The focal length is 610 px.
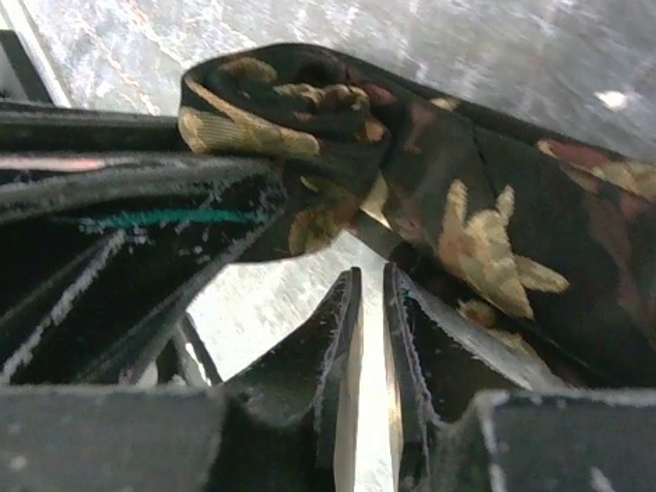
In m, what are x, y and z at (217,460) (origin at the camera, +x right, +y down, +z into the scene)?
(-0.007, 0.014, 0.040)

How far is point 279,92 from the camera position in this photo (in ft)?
0.415

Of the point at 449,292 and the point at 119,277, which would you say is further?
the point at 449,292

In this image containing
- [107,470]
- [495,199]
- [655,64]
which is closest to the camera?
[107,470]

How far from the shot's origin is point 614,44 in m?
0.106

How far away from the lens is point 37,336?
0.098 meters

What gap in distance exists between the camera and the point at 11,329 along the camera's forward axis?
96 millimetres

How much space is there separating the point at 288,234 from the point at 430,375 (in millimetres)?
59

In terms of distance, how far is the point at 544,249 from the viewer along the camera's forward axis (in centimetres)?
11.5

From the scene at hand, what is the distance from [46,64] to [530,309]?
10.21 inches

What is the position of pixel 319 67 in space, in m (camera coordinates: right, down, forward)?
(-0.002, -0.042, 0.139)

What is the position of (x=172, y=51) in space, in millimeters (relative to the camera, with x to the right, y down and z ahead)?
(-53, -68, 210)

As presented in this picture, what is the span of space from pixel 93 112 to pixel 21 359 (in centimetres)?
4.6

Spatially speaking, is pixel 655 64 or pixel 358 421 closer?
pixel 655 64

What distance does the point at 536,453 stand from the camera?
0.033m

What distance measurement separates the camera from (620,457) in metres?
0.031

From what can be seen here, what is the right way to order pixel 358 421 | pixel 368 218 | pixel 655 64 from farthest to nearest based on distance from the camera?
1. pixel 358 421
2. pixel 368 218
3. pixel 655 64

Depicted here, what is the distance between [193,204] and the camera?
0.109 meters

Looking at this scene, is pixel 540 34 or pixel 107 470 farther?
pixel 540 34

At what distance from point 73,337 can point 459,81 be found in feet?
0.301

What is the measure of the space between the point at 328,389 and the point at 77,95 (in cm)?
23.2

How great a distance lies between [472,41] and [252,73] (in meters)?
0.048

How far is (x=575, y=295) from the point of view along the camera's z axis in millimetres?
111
